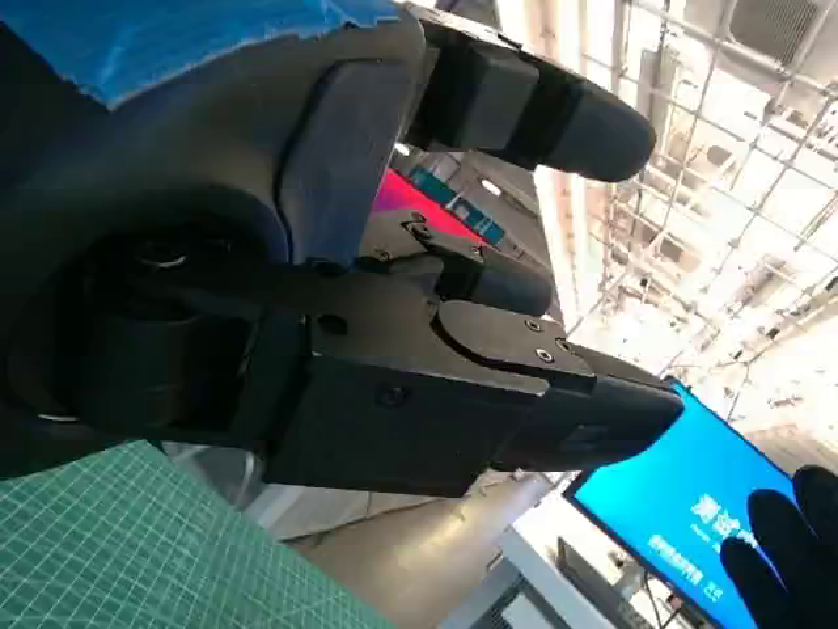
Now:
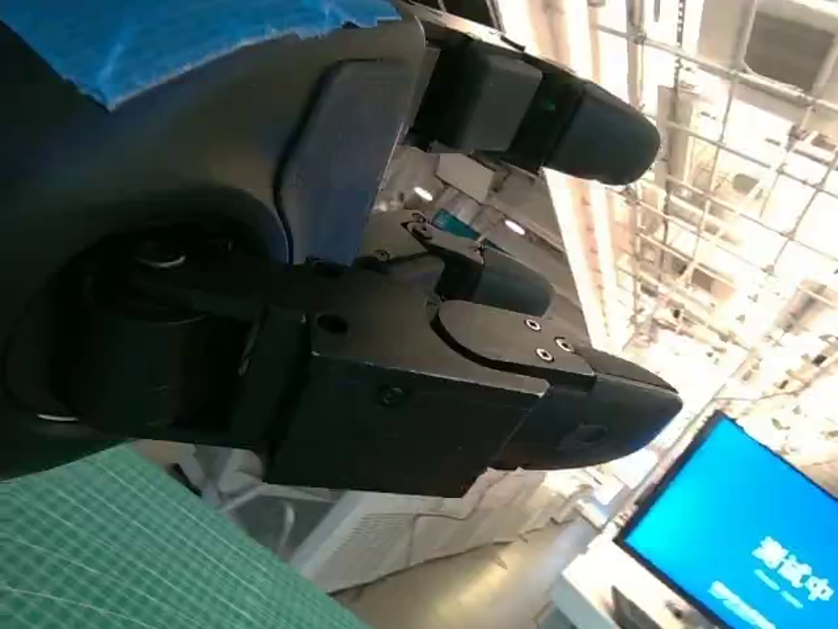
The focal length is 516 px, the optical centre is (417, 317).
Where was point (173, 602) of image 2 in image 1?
[108, 540]
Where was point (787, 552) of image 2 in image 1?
[721, 508]
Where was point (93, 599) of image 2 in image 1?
[19, 536]
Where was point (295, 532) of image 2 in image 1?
[255, 481]
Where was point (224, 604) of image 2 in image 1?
[163, 544]
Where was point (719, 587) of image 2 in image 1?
[657, 540]
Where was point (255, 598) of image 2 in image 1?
[197, 539]
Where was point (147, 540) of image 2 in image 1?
[83, 480]
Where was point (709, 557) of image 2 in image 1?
[650, 512]
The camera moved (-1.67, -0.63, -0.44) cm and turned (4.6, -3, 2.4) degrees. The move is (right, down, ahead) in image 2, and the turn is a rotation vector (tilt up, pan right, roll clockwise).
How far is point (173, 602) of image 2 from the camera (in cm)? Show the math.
In image 1: (108, 540)
Lens distortion: small
Without the rotation = (108, 540) rotated by (-4.6, 3, -2.4) degrees = (143, 596)
Parallax in x = 143 - 173 = -30 px
Pixels from centre = 143 - 417 = -274 px
Depth = (focal length × move right - pixels from centre × move ahead) / parallax = (516 × (-1.67) - (-274) × (-0.44)) / (-30) = (-861.72 - 120.56) / (-30) = -982.28 / (-30) = 32.7 cm
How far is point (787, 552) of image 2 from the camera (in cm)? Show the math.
In image 1: (721, 508)
Lens distortion: small
Without the rotation = (721, 508) rotated by (-4.6, 3, -2.4) degrees = (779, 550)
Parallax in x = 779 - 787 = -8 px, too small to triangulate
Depth by eye ≈ 96.3 cm
